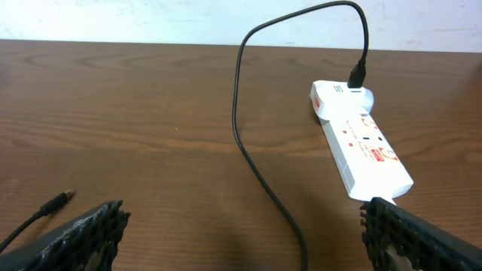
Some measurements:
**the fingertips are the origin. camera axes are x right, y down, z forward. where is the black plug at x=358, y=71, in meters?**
(0.147, -0.111, 0.202)

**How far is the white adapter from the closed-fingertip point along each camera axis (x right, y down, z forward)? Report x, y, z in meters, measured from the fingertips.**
(0.132, 0.007, 0.140)

